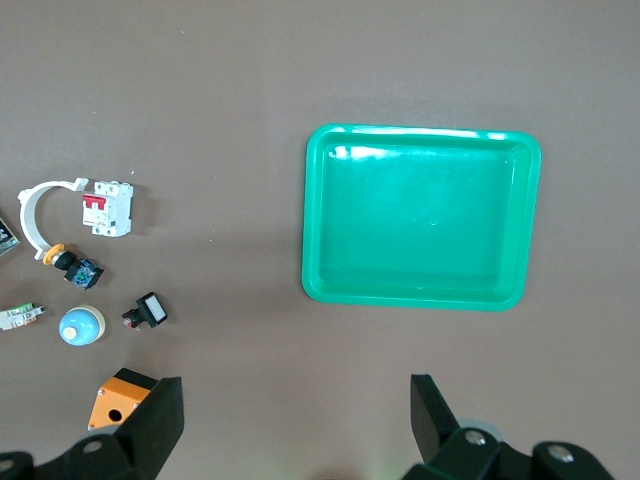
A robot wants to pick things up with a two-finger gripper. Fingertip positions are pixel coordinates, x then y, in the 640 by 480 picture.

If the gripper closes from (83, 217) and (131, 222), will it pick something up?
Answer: Yes

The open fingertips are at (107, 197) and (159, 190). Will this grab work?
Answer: No

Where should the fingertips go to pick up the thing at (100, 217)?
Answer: [[80, 211], [132, 207]]

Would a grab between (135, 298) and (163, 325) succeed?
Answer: Yes

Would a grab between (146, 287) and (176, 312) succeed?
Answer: No

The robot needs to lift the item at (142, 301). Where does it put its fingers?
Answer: [[133, 301], [162, 327]]

